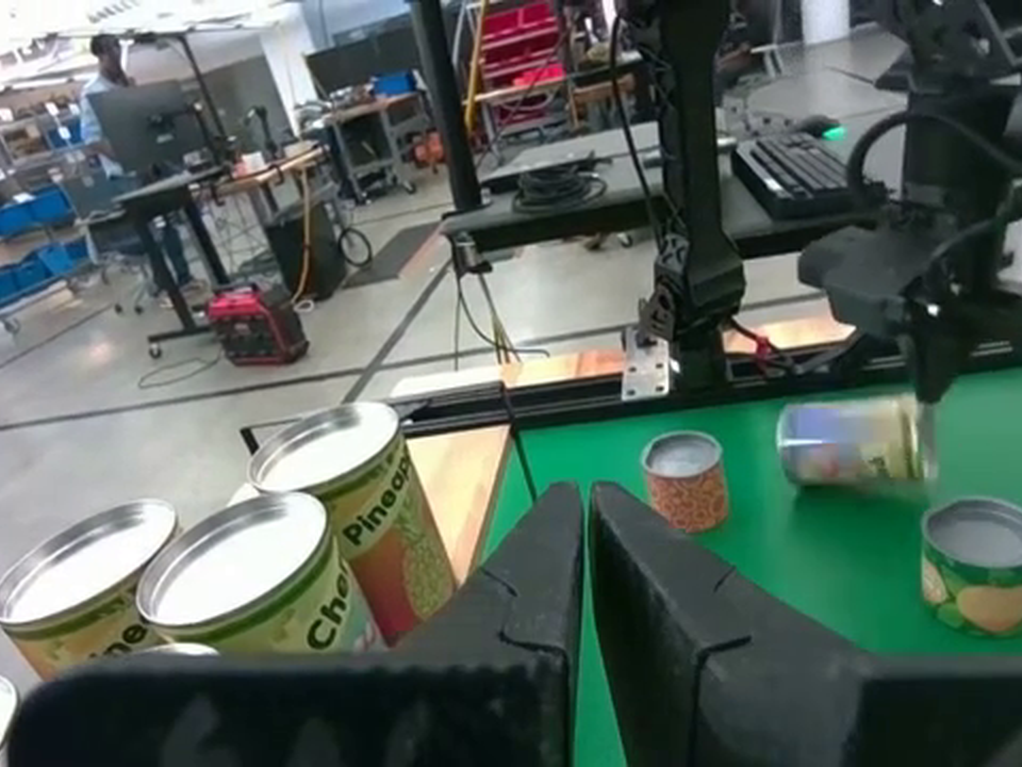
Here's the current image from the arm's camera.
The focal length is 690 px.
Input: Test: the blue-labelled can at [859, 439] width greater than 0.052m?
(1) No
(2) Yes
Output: (2) Yes
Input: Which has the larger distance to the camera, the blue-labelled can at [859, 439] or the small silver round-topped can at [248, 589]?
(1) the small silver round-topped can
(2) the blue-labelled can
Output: (2) the blue-labelled can
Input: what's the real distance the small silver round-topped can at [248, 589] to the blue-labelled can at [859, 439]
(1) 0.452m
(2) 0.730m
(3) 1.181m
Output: (1) 0.452m
